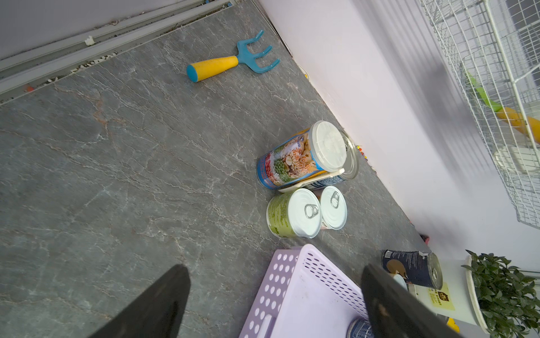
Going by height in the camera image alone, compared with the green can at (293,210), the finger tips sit lower.
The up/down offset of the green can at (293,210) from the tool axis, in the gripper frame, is 10.3 cm down.
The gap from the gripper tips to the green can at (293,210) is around 20.5 cm.
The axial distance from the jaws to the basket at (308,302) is 13.8 cm.
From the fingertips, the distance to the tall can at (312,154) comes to 16.9 cm.
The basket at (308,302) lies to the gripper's right.
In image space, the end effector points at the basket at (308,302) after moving down.
